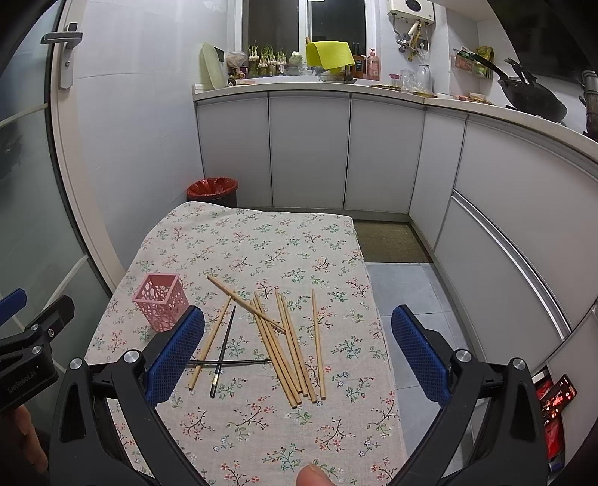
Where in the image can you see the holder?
(161, 301)

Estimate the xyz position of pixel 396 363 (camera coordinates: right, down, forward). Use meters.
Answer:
(0.312, 0.381, 0.620)

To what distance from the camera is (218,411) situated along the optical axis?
0.861ft

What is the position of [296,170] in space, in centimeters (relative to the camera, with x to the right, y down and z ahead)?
(-1.0, -38.6, 116.1)

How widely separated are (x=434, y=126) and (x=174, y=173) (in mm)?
1231

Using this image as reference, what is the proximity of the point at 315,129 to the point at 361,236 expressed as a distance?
607 mm

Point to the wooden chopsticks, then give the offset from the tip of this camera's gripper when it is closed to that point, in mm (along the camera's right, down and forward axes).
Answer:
(284, 351), offset (-25, 145, 230)

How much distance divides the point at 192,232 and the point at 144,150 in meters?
0.41

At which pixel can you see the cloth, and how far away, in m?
(262, 243), 0.612 m

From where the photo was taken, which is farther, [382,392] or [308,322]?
[308,322]

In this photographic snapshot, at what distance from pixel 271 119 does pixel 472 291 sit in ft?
3.75

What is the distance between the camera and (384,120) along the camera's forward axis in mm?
971

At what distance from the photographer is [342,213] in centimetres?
129.3

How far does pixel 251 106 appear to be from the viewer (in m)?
0.97

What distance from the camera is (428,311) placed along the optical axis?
0.78 meters

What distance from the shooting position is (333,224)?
68.8 centimetres

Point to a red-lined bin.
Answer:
[212,191]

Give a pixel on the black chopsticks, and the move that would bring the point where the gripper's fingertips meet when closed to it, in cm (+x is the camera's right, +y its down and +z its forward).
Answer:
(222, 355), offset (-13.2, 15.3, 21.8)

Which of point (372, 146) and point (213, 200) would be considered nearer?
point (213, 200)

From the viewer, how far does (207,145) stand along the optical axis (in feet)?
3.62

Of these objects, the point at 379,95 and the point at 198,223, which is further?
the point at 379,95

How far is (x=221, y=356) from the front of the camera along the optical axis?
344 millimetres
